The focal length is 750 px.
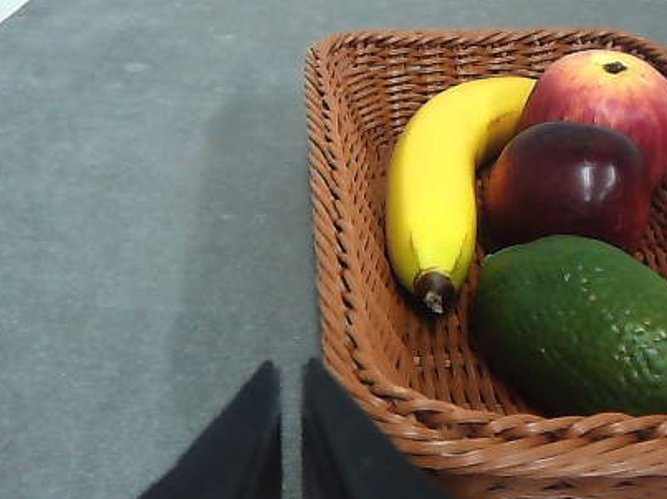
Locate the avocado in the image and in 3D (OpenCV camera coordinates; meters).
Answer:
(595, 326), at (0.079, 0.023, 0.235)

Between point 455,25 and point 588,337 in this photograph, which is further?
point 455,25

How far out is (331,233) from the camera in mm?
260

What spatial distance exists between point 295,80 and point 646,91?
0.249 metres

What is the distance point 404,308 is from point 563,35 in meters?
0.213

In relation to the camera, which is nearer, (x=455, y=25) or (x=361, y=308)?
(x=361, y=308)

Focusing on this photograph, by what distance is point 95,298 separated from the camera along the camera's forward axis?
32.1cm

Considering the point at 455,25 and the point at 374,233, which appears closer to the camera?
the point at 374,233

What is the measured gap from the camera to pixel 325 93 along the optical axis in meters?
0.351

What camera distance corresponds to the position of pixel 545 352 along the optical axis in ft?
0.807

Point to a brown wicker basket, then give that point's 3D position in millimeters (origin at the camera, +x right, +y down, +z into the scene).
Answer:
(333,235), at (0, -5, 259)

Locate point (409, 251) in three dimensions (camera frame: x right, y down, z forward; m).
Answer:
(0.029, 0.001, 0.286)

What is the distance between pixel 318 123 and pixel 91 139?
0.175 meters

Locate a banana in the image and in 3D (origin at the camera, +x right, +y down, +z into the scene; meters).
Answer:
[437, 185], at (0.043, -0.026, 0.310)

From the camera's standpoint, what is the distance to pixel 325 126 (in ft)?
1.068

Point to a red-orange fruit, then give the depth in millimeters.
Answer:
(603, 95), 332 millimeters

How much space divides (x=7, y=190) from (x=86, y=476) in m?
0.199

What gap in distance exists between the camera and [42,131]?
1.456ft

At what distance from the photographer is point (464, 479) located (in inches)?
8.64

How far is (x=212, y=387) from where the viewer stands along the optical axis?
0.926ft

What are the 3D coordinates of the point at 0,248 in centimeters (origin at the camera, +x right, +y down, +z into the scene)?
(-15.7, 0.0, 34.8)

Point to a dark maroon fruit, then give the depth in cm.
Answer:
[565,182], 29.4 cm
